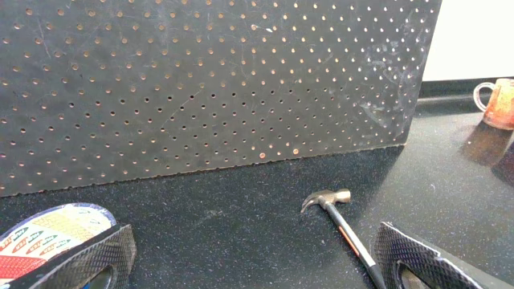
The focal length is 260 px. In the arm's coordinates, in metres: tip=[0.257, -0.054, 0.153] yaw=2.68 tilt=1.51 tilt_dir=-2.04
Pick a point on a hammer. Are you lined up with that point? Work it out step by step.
Hammer: at (325, 197)
Going straight down, the gripper lands: below the image
Error right in the image ≈ 0.084 m
Error up in the image ≈ 0.165 m
Image right, in the arm's axes = (cos(yaw), sin(yaw)) = (cos(2.68), sin(2.68)) = (-0.895, 0.445)
Image up, in the arm's axes = (-sin(yaw), cos(yaw)) = (-0.445, -0.895)
Move = error right · image right + error up · image up = 0.084 · (-0.895, 0.445) + 0.165 · (-0.445, -0.895) = (-0.149, -0.110) m
New position = tip + move = (0.257, -0.054) + (-0.149, -0.110) = (0.108, -0.164) m
Length of the move = √((-0.149)² + (-0.110)²) = 0.185 m
Lined up (within 0.02 m)? 0.185 ≥ 0.02, so no
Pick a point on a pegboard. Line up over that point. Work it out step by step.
Pegboard: at (157, 87)
Going straight down, the gripper lands: below the image
Error right in the image ≈ -0.114 m
Error up in the image ≈ 0.217 m
Image right, in the arm's axes = (cos(yaw), sin(yaw)) = (cos(2.68), sin(2.68)) = (-0.895, 0.445)
Image up, in the arm's axes = (-sin(yaw), cos(yaw)) = (-0.445, -0.895)
Move = error right · image right + error up · image up = -0.114 · (-0.895, 0.445) + 0.217 · (-0.445, -0.895) = (0.005, -0.245) m
New position = tip + move = (0.257, -0.054) + (0.005, -0.245) = (0.262, -0.299) m
Length of the move = √(0.005² + (-0.245)²) = 0.245 m
Lined up before the move (within 0.02 m)? 0.245 ≥ 0.02, so no
